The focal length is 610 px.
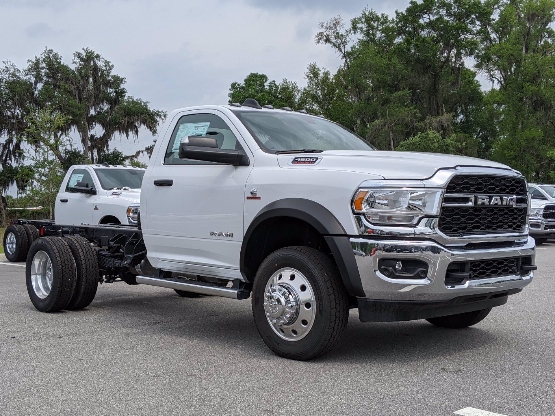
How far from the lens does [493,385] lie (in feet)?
13.3

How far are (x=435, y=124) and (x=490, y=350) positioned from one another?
44.4 metres

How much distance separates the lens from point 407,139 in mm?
46625

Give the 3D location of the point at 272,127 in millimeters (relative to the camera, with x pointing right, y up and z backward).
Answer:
(-48, 766, -5793)

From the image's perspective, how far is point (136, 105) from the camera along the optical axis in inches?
1817

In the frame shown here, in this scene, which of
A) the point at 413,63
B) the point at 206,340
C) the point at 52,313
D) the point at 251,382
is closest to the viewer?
the point at 251,382

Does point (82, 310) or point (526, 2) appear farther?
point (526, 2)

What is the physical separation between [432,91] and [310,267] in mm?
50481

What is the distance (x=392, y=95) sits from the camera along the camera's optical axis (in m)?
50.9

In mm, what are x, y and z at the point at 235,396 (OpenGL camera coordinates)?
(-269, -1205, -3871)

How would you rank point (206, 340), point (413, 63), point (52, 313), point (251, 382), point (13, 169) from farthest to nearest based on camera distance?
point (413, 63) > point (13, 169) > point (52, 313) > point (206, 340) > point (251, 382)

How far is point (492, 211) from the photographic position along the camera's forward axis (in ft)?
15.6

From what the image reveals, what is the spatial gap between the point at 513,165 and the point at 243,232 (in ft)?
148

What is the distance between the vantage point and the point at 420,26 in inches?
2090

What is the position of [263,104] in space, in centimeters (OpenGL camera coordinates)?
(-125, 905, -5288)

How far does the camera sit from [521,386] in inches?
159

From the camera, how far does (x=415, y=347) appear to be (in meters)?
5.25

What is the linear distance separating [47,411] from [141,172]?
9.63 metres

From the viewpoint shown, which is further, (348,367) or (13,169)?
(13,169)

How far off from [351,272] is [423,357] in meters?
1.07

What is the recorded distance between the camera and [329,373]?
439cm

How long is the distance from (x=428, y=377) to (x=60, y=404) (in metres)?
2.45

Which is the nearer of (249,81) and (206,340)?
(206,340)
